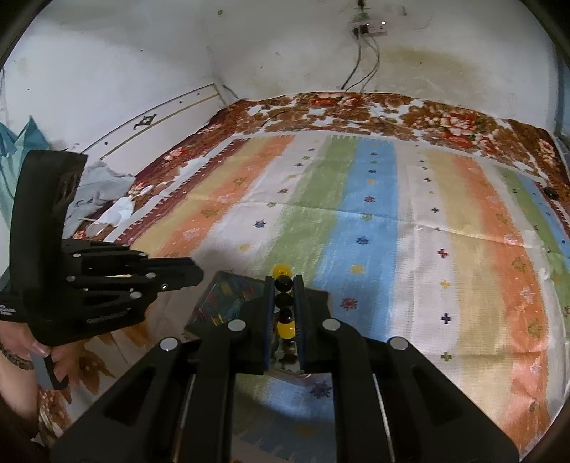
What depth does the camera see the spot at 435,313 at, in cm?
22.9

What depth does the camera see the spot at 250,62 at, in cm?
103.7

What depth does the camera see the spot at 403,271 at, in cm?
29.2

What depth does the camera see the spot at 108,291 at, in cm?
9.7

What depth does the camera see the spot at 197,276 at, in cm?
17.0

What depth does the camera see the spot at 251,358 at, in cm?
6.7

